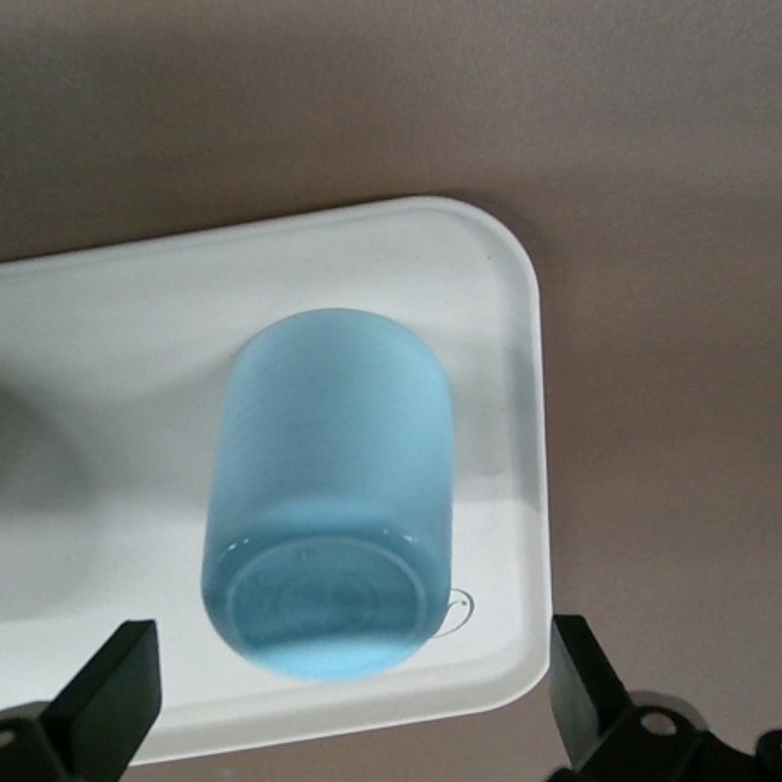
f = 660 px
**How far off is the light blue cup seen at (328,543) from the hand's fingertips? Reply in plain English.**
From the end effector fingertips to the light blue cup seen at (328,543) it is 4.1 centimeters.

